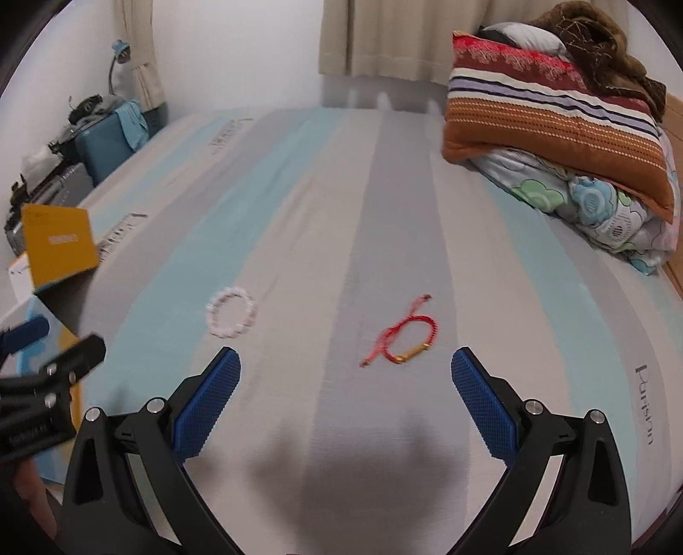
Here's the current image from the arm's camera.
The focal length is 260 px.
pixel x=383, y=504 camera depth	16.4cm
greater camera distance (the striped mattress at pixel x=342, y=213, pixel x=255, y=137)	Pixel x=255, y=137
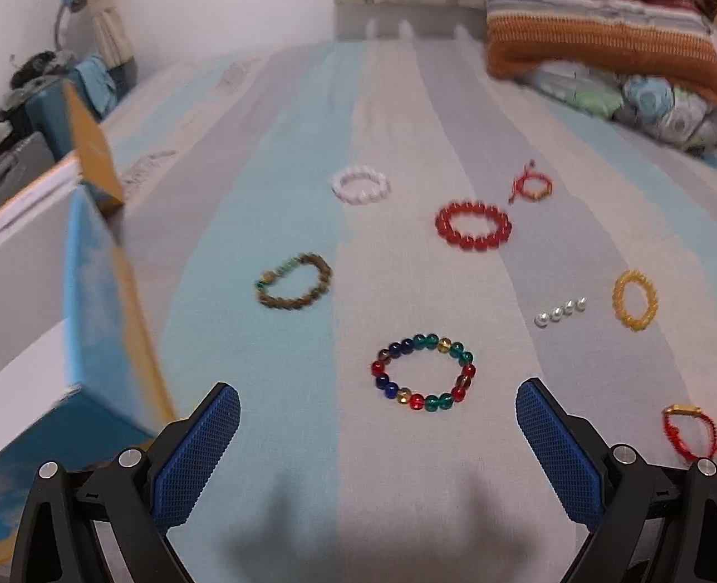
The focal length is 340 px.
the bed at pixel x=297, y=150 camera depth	46.7cm
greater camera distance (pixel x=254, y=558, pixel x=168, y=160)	Pixel x=168, y=160
